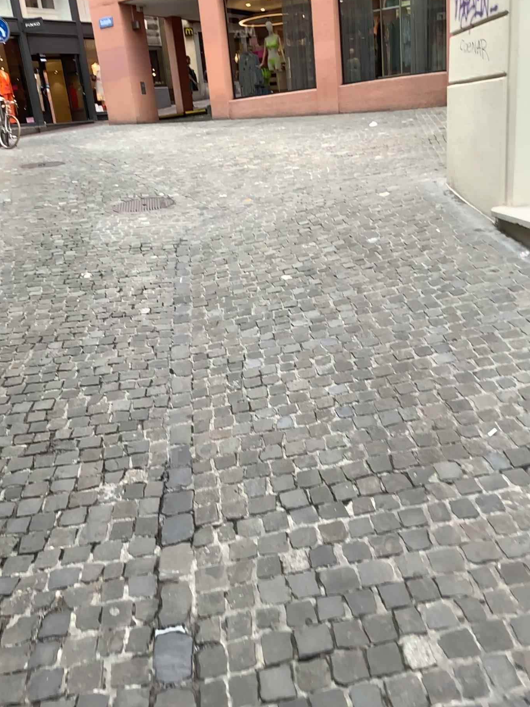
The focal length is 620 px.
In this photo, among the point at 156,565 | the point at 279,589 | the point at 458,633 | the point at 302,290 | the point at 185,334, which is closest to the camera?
the point at 458,633

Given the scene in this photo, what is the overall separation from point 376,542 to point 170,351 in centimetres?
189

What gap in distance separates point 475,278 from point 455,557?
2.33 meters

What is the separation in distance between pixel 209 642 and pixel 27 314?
319 centimetres

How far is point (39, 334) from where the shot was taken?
13.2 feet

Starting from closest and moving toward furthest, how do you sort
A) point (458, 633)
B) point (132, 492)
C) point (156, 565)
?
point (458, 633) → point (156, 565) → point (132, 492)

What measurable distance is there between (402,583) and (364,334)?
174cm

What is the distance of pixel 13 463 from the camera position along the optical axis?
271 cm

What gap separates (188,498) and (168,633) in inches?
24.4

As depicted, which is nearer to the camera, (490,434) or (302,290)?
(490,434)

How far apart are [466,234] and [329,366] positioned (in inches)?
84.0

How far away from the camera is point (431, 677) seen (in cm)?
159

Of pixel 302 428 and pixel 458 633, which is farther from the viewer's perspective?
pixel 302 428

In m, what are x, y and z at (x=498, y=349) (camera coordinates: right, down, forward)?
(1.16, -0.02, 3.09)

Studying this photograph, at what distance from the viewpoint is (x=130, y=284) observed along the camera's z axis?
4.77 metres

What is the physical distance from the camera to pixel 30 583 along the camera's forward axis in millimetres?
2044

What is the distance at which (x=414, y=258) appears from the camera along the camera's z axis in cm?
435

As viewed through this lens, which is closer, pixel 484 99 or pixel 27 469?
pixel 27 469

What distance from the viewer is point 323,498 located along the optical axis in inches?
89.9

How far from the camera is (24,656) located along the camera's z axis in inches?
70.3

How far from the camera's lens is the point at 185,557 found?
6.91 feet

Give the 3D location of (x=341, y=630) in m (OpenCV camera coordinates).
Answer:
(0.21, 0.78, 1.76)

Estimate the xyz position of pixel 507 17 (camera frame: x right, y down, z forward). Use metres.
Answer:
(1.63, -2.26, 4.17)
